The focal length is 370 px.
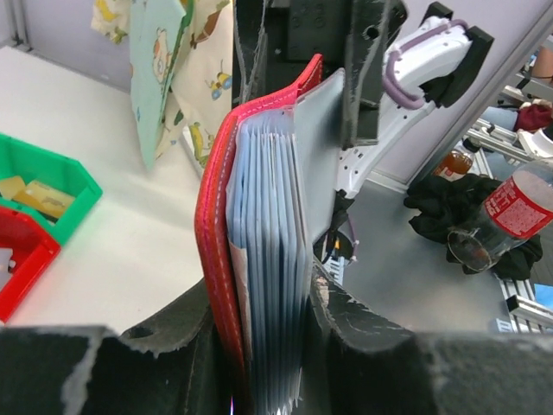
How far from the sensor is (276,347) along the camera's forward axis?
8.8 cm

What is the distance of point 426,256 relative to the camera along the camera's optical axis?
80.7 centimetres

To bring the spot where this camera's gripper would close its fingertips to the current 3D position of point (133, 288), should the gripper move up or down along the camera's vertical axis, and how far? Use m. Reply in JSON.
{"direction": "down", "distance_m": 0.100}

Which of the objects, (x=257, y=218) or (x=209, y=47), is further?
(x=209, y=47)

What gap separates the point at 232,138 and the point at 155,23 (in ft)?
1.75

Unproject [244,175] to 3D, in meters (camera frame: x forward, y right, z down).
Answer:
(0.084, -0.007, -0.007)

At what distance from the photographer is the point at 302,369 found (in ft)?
0.33

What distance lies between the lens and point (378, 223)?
0.83 metres

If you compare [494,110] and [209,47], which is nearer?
[209,47]

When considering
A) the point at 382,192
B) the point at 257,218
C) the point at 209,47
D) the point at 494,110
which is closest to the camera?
the point at 257,218

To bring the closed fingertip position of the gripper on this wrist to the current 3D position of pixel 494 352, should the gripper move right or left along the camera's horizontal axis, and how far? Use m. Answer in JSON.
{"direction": "right", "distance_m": 0.023}

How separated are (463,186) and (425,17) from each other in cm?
52.6

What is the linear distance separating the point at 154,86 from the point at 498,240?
0.70 meters

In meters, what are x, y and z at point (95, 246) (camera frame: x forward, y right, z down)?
(0.569, -0.278, 0.060)

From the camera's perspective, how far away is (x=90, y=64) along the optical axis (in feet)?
2.92

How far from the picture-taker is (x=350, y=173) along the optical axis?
1.921 feet

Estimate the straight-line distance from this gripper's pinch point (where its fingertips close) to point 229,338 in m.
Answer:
0.07

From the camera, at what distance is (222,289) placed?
80 mm

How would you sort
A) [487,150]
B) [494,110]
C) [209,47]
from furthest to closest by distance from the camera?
[494,110], [487,150], [209,47]

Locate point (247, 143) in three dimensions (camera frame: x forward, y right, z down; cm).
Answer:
(9.0, -0.7, -1.5)

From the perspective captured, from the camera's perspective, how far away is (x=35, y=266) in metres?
0.48

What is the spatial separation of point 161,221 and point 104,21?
0.48 m

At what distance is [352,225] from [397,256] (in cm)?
11.2

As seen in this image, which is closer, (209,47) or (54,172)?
(209,47)

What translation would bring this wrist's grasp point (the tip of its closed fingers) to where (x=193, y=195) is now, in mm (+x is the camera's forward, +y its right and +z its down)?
(554, -154, -41)

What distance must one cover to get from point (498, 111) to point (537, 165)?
100.4cm

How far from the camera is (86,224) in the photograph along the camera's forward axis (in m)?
0.59
